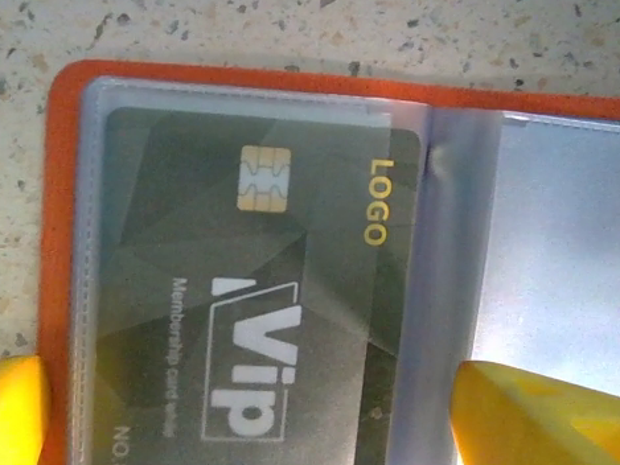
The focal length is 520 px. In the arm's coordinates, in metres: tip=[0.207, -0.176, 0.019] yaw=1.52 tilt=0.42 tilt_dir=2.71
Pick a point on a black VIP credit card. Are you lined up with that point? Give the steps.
Black VIP credit card: at (258, 233)
Going straight down, the gripper lands at: (248, 387)
Gap right in the picture ≈ 0.002 m
Gap up in the picture ≈ 0.028 m
Picture right, in the arm's axes = (cos(yaw), sin(yaw)) = (cos(1.52), sin(1.52)) = (0.051, 0.999)
Picture up, in the arm's axes = (-sin(yaw), cos(yaw)) = (-0.999, 0.051)
Move = gap right × picture right + gap up × picture up = 0.002 × (0.051, 0.999) + 0.028 × (-0.999, 0.051) = (-0.028, 0.003) m
Target = tip + move = (0.207, -0.176) + (-0.028, 0.003) = (0.179, -0.173) m
Distance to move = √((-0.028)² + 0.003²) = 0.028 m
Lined up (within 0.02 m)? 0.028 ≥ 0.02, so no
